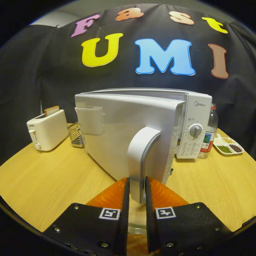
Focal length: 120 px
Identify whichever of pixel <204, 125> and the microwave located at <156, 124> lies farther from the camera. Pixel <204, 125> is farther.
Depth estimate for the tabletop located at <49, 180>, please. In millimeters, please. It's 268 mm away.
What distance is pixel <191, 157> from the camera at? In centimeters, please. About 33.3 cm.
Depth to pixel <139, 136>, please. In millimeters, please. Somewhere near 120 mm.
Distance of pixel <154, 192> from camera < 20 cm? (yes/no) yes
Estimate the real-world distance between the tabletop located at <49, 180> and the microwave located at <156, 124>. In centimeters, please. Looks like 37.3 cm.
